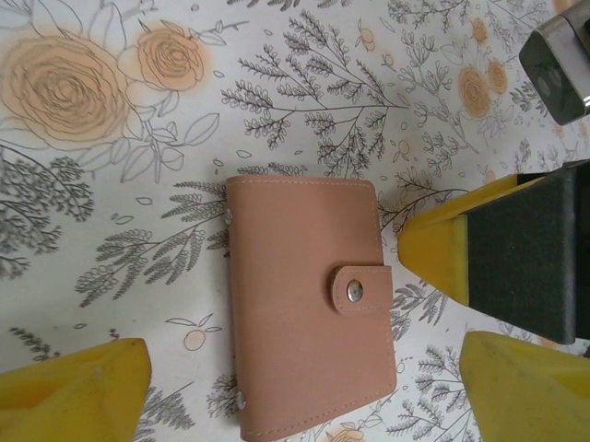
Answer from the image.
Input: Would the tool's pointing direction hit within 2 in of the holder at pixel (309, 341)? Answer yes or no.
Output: Yes.
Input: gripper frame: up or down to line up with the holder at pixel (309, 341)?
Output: down
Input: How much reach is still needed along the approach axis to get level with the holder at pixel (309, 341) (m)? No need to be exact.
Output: 0.04
